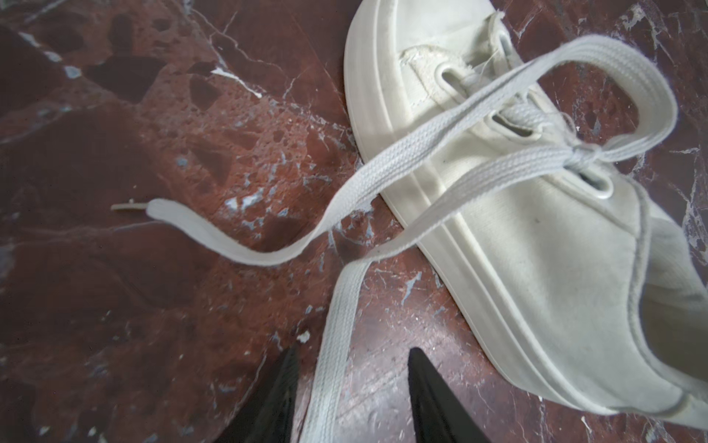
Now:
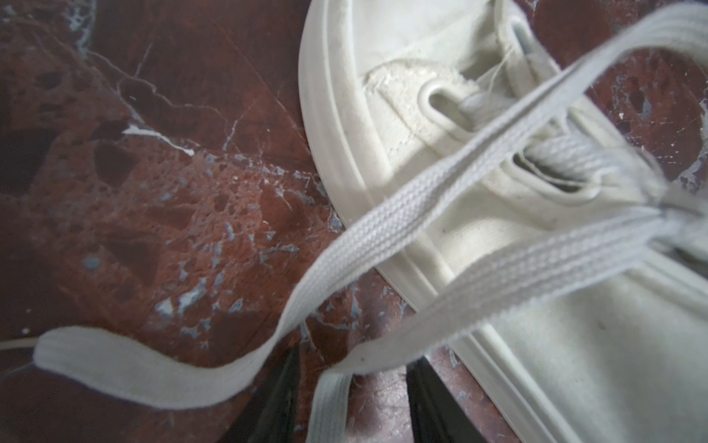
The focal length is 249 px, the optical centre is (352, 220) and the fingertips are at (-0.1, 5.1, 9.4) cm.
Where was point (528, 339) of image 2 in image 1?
[492, 236]
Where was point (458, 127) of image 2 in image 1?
[459, 94]
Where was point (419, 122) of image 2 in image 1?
[434, 88]
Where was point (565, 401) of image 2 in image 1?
[512, 278]
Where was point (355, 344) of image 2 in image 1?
[369, 250]
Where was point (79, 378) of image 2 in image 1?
[183, 228]
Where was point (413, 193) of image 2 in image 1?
[426, 131]
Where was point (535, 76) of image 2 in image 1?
[510, 68]
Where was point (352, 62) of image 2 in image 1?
[394, 42]
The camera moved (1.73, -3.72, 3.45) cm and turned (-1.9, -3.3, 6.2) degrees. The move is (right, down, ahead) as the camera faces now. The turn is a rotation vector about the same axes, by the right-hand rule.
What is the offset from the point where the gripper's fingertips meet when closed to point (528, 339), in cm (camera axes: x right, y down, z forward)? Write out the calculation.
Match in image 1: (492, 236)
Lens distortion: small
With the camera's turn undone = (492, 236) rotated by (1.9, 3.3, -6.2) degrees = (512, 212)
Parallax in y = 212 - 339 = -127 px
Pixels from centre = 212 - 220 = -8 px
Depth = (focal length * move down - pixels from centre * move ahead) / parallax = (249 * (-3.72) - (-8) * 3.45) / (-127) = (-926.28 - (-27.6)) / (-127) = -898.68 / (-127) = 7.1 cm
Right of the camera ~ 5.0 cm
Down from the camera ~ 3.2 cm
Offset = (right, down, depth) - fingertips = (5.0, 3.2, 7.1) - (-0.1, 5.1, 9.4) = (5.1, -1.9, -2.3) cm
If I closed now, would that point be between the fingertips? no
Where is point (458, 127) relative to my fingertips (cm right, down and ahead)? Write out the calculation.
Match in image 1: (459, 94)
Lens distortion: small, but non-square pixels can throw off triangulation
Depth ~ 7.6 cm
Right of the camera ~ 3.3 cm
Down from the camera ~ -2.7 cm
Offset = (right, down, depth) - fingertips = (3.3, -2.7, 7.6) - (-0.1, 5.1, 9.4) = (3.4, -7.8, -1.8) cm
If I closed now, would that point be between the fingertips? no
